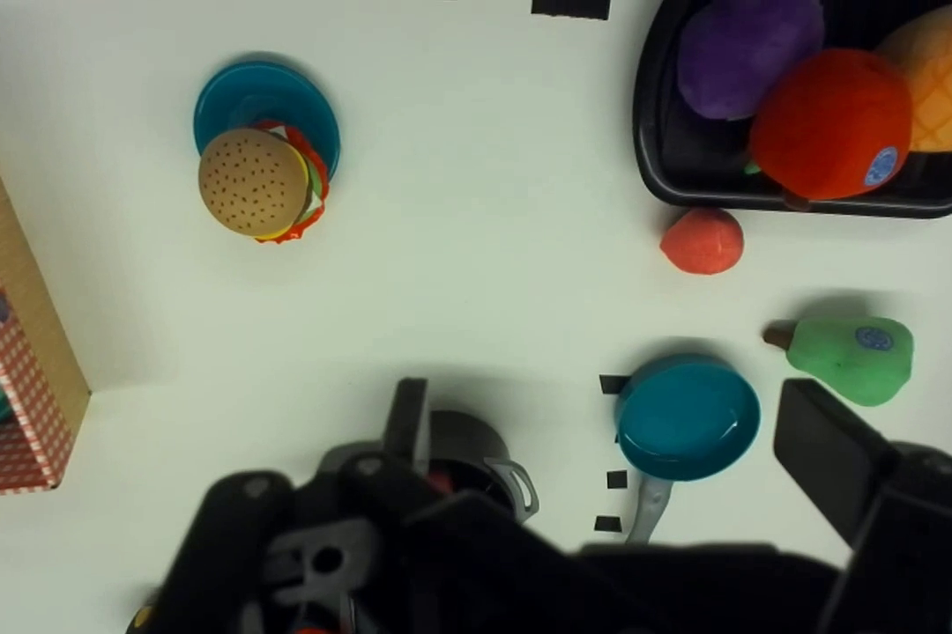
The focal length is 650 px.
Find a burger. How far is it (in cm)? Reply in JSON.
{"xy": [256, 184], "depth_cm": 40.7}
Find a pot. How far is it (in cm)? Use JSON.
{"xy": [472, 431], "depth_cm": 51.4}
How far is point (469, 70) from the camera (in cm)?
43.8
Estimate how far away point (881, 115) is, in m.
0.33
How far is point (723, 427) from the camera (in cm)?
55.1
